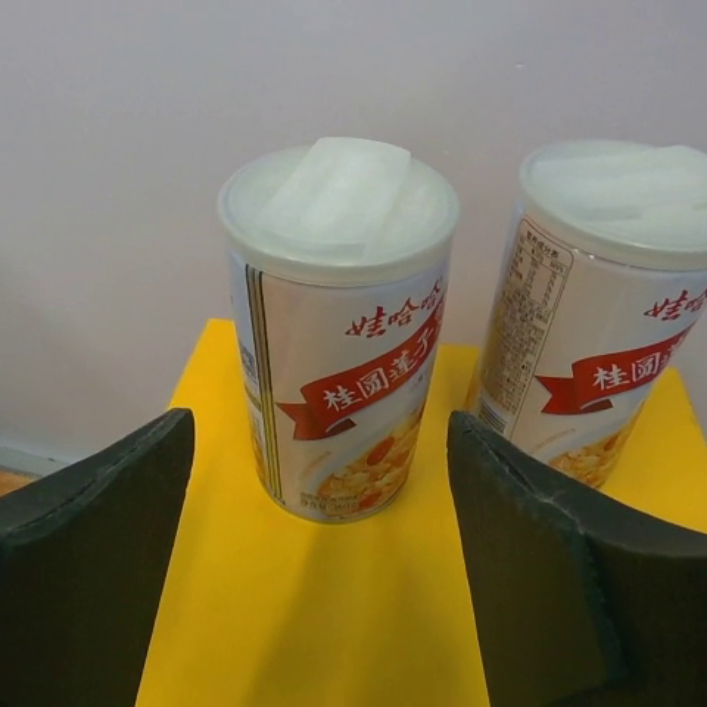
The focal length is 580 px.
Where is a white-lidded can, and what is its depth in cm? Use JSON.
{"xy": [631, 231], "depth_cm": 14.7}
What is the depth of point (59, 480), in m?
0.098
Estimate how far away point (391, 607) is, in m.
0.195
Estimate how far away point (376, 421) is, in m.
0.179
